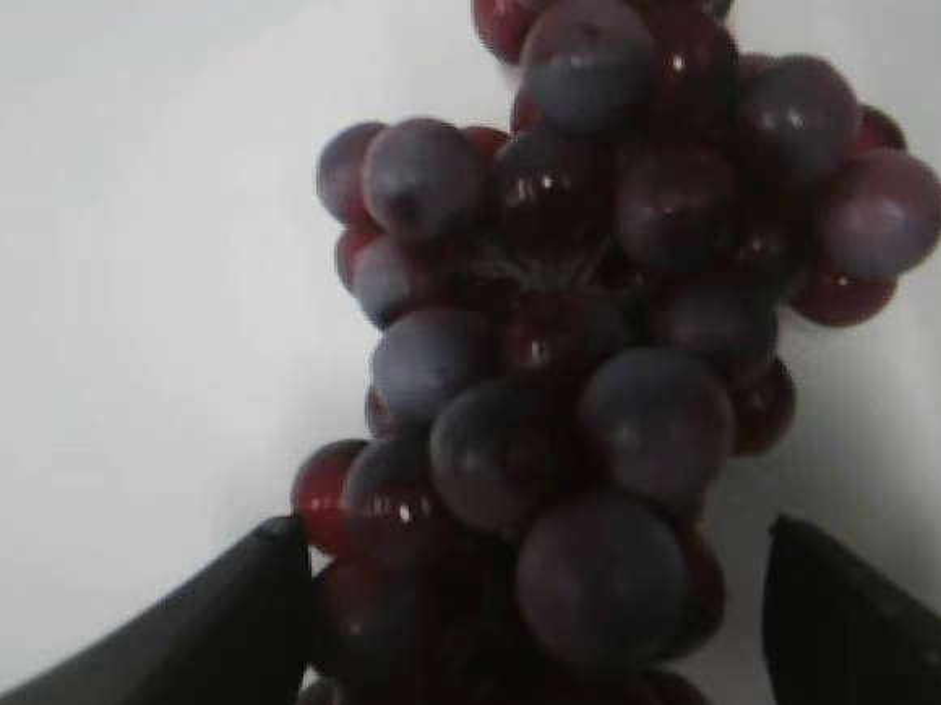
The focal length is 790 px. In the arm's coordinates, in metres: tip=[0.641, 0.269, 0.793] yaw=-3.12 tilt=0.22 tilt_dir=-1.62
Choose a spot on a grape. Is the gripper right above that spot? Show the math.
Grape: pixel (635, 242)
Going straight down, the gripper lands at: (538, 580)
Gap right in the image ≈ 0.012 m
Gap up in the image ≈ 0.051 m
Image right, in the arm's axes = (cos(yaw), sin(yaw)) = (cos(-3.12), sin(-3.12)) = (-1.000, -0.022)
Image up, in the arm's axes = (-sin(yaw), cos(yaw)) = (0.022, -1.000)
Move = gap right × image right + gap up × image up = 0.012 × (-1.000, -0.022) + 0.051 × (0.022, -1.000) = (-0.011, -0.051) m
Target = tip + move = (0.641, 0.269) + (-0.011, -0.051) = (0.630, 0.218) m
Length of the move = √((-0.011)² + (-0.051)²) = 0.052 m
Lined up (within 0.02 m)? 0.052 ≥ 0.02, so no
